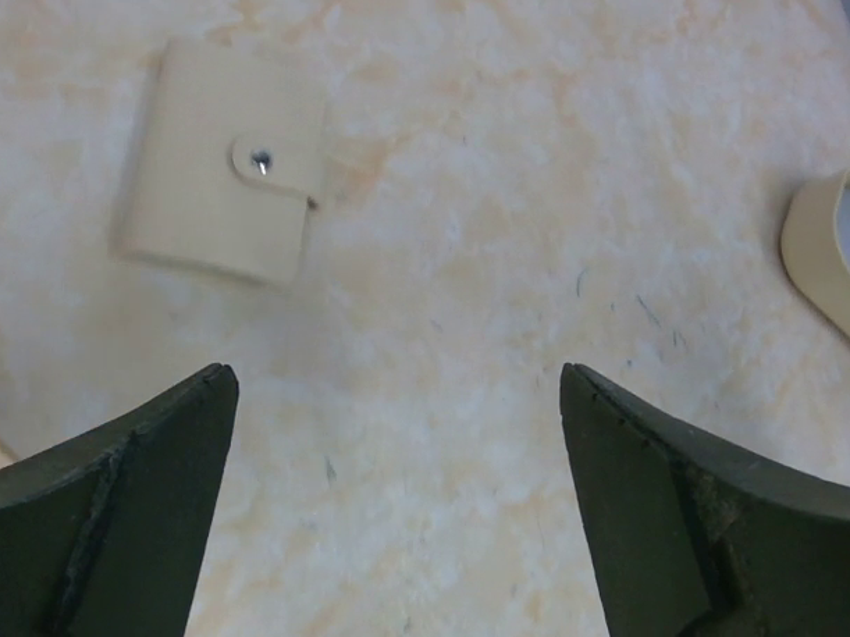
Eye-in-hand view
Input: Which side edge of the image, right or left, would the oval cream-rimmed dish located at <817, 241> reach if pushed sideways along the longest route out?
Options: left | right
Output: left
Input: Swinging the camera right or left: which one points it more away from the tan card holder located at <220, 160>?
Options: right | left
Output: right
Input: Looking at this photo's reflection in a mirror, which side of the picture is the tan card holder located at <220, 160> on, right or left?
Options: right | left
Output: right
